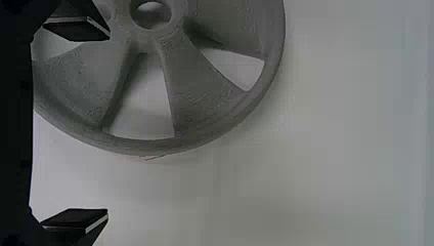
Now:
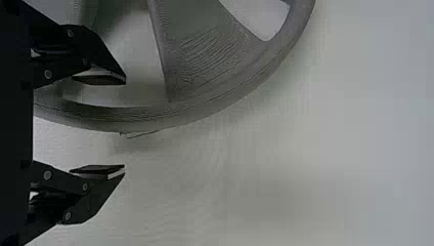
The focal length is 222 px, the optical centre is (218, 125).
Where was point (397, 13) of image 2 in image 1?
[353, 65]
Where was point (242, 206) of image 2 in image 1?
[226, 211]
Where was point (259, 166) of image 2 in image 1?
[240, 182]
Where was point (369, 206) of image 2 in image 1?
[328, 216]
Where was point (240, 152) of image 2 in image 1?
[226, 170]
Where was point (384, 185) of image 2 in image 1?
[341, 199]
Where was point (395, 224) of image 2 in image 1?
[350, 232]
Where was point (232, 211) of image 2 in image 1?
[219, 215]
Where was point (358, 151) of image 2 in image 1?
[320, 172]
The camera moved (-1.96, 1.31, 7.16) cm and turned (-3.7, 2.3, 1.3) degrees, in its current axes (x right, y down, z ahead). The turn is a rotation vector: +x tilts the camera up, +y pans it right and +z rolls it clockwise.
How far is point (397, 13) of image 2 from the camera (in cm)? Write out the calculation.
In image 1: (353, 65)
Lens distortion: small
Without the rotation = (353, 65) rotated by (3.7, -2.3, -1.3) degrees = (342, 48)
Parallax in x = 342 - 397 = -55 px
Pixels from centre = 342 - 218 = 124 px
Depth = (focal length × move right - pixels from centre × move ahead) / parallax = (222 × (-1.96) - 124 × 7.16) / (-55) = (-435.12 - 887.84) / (-55) = -1322.96 / (-55) = 24.1 cm
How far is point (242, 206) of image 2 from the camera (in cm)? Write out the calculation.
In image 1: (226, 211)
Lens distortion: small
Without the rotation = (226, 211) rotated by (3.7, -2.3, -1.3) degrees = (219, 195)
Parallax in x = 219 - 242 = -23 px
Pixels from centre = 219 - 218 = 1 px
Depth = (focal length × move right - pixels from centre × move ahead) / parallax = (222 × (-1.96) - 1 × 7.16) / (-23) = (-435.12 - 7.16) / (-23) = -442.28 / (-23) = 19.2 cm
